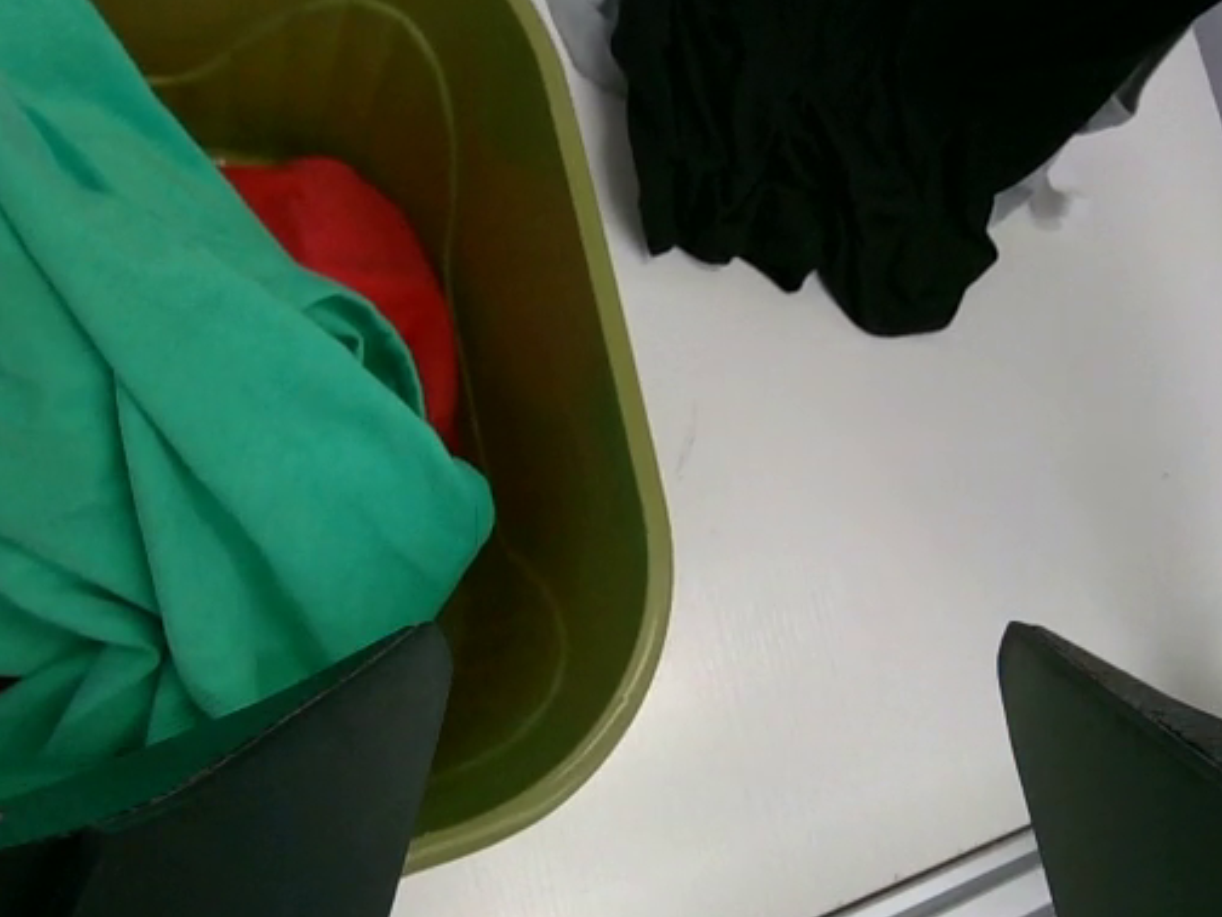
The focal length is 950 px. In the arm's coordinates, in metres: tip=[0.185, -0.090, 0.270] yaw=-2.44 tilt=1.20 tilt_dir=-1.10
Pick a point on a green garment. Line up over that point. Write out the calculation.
Green garment: pixel (204, 491)
Going straight down, the gripper lands at: (396, 718)
Gap right in the picture ≈ -0.075 m
Gap up in the picture ≈ 0.041 m
Picture right, in the arm's axes = (cos(yaw), sin(yaw)) = (cos(-2.44), sin(-2.44)) = (-0.764, -0.645)
Picture up, in the arm's axes = (-sin(yaw), cos(yaw)) = (0.645, -0.764)
Move = gap right × picture right + gap up × picture up = -0.075 × (-0.764, -0.645) + 0.041 × (0.645, -0.764) = (0.084, 0.017) m
Target = tip + move = (0.185, -0.090) + (0.084, 0.017) = (0.269, -0.073) m
Distance to move = √(0.084² + 0.017²) = 0.086 m
Lined up already (within 0.02 m)? 0.086 ≥ 0.02, so no
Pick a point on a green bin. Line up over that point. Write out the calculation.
Green bin: pixel (393, 54)
Going straight down, the gripper lands at: (396, 718)
Gap right in the picture ≈ -0.040 m
Gap up in the picture ≈ 0.207 m
Picture right, in the arm's axes = (cos(yaw), sin(yaw)) = (cos(-2.44), sin(-2.44)) = (-0.764, -0.645)
Picture up, in the arm's axes = (-sin(yaw), cos(yaw)) = (0.645, -0.764)
Move = gap right × picture right + gap up × picture up = -0.040 × (-0.764, -0.645) + 0.207 × (0.645, -0.764) = (0.164, -0.132) m
Target = tip + move = (0.185, -0.090) + (0.164, -0.132) = (0.349, -0.222) m
Distance to move = √(0.164² + (-0.132)²) = 0.211 m
Lined up already (within 0.02 m)? 0.211 ≥ 0.02, so no
